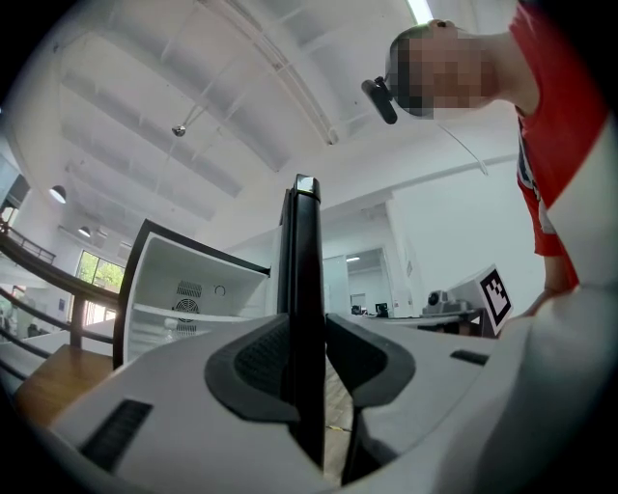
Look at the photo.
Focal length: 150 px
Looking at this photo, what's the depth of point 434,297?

approximately 0.151 metres

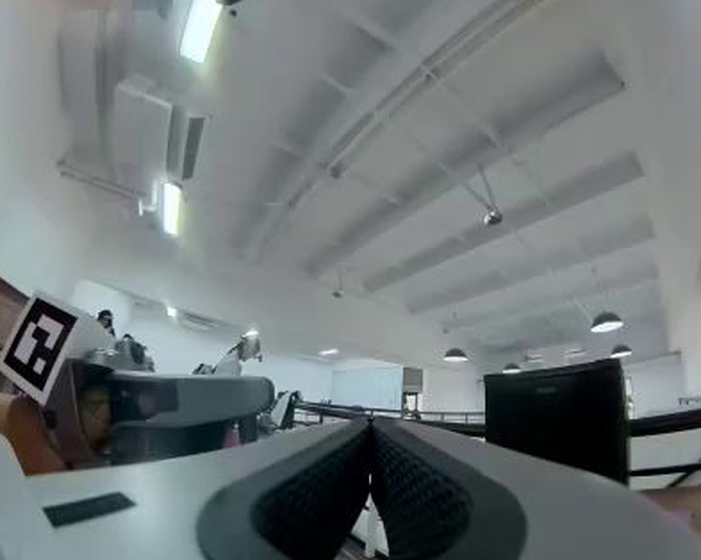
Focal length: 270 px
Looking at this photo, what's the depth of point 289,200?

approximately 3.502 metres

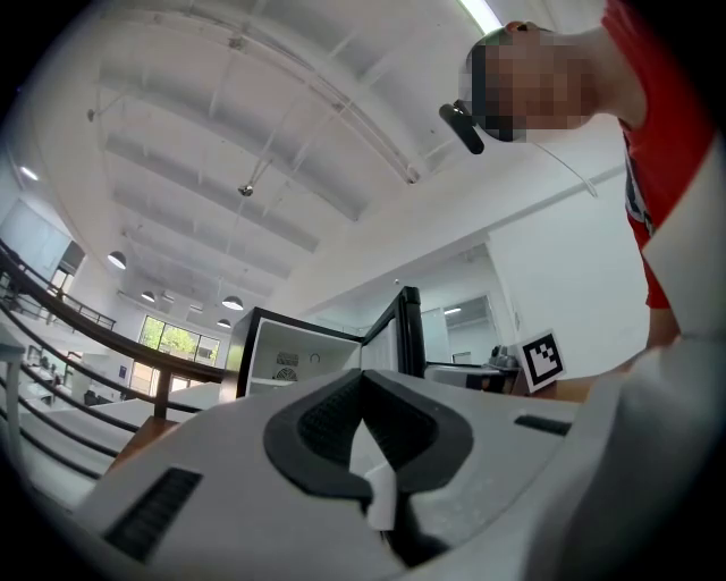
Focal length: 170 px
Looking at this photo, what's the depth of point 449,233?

approximately 1.545 metres

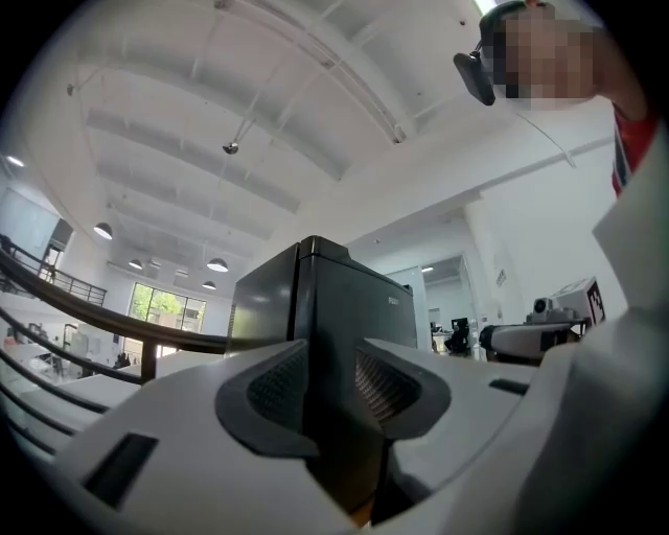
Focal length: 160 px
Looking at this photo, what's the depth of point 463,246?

approximately 2.697 metres

